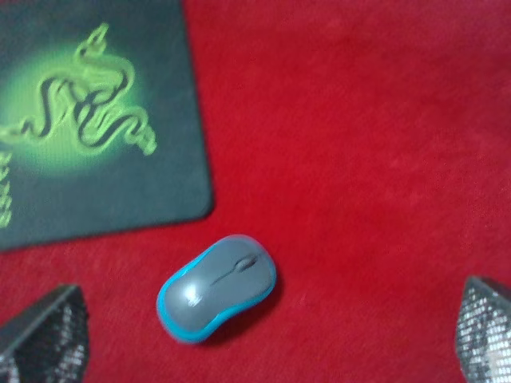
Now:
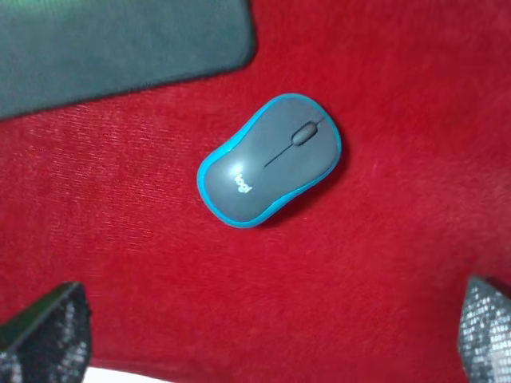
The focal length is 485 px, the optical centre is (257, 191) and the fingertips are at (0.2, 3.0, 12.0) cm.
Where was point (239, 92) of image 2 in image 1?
[199, 236]
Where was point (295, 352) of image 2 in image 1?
out of view
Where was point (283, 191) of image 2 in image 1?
[227, 305]
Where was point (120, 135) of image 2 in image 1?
[100, 266]
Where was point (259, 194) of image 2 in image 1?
[206, 307]
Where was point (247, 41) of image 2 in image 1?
[207, 200]
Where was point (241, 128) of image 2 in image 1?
[196, 258]
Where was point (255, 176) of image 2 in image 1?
[204, 292]
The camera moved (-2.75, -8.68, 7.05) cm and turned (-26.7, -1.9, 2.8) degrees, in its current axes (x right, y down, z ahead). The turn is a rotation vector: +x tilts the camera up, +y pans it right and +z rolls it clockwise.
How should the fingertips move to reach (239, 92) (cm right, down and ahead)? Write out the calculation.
Same point in image 1: (199, 236)
Lens distortion: small
Corrected for the turn = (199, 236) rotated by (26.7, 1.9, -2.8) degrees = (209, 4)
Shift in y = 4 - 92 = -88 px
Pixels from centre = 4 - 191 = -187 px
Depth = (focal length · move down - pixels from centre · move ahead) / shift = (485 · (-8.68) - (-187) · 7.05) / (-88) = (-4209.8 - (-1318.35)) / (-88) = -2891.45 / (-88) = 32.9 cm
Right of the camera = (x - centre x) · depth / focal length = (239 - 257) · 32.9 / 485 = -1.2 cm
Down from the camera = (y - centre y) · depth / focal length = (92 - 191) · 32.9 / 485 = -6.7 cm
Offset = (right, down, depth) - fingertips = (-1.2, -6.7, 32.9) - (0.2, 3.0, 12.0) = (-1.4, -9.7, 20.9) cm
Would closing now pinch that exact spot? no
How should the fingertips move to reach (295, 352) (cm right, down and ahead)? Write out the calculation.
Same point in image 1: out of view, so can't triangulate
Depth by eye ≈ 34.8 cm
Right of the camera ≈ 2.7 cm
Down from the camera ≈ 11.4 cm
Offset = (right, down, depth) - fingertips = (2.7, 11.4, 34.8) - (0.2, 3.0, 12.0) = (2.5, 8.4, 22.8) cm
Would closing now pinch that exact spot? no
